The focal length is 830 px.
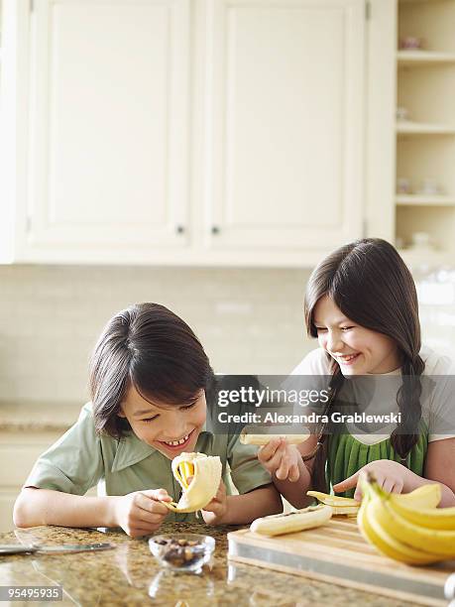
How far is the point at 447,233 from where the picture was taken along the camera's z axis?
9.93 feet

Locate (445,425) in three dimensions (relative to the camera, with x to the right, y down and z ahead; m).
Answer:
(0.36, 0.20, 1.37)

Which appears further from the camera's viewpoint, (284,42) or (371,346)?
(284,42)

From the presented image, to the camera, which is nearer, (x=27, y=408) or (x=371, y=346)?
(x=371, y=346)

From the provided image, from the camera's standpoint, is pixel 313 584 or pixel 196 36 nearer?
pixel 313 584

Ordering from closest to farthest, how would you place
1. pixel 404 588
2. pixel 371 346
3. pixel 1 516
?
pixel 404 588, pixel 371 346, pixel 1 516

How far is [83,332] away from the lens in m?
3.22

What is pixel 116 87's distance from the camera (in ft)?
9.34

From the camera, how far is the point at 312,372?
60.2 inches

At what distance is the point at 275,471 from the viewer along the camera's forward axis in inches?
52.0

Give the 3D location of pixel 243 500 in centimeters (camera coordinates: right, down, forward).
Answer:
(2, 30, 128)

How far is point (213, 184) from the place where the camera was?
2861mm

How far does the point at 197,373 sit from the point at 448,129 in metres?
2.03

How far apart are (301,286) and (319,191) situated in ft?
1.53

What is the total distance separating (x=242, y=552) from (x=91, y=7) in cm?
229

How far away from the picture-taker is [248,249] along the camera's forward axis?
2.88 metres

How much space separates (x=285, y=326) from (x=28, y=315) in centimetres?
100

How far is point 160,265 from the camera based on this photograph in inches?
114

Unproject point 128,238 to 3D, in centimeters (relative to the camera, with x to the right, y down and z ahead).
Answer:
(-34, -22, 286)

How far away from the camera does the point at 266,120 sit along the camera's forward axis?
285 centimetres

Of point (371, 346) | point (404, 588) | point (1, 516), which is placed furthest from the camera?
point (1, 516)

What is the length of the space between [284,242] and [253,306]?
1.41 feet

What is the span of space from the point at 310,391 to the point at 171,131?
161 cm
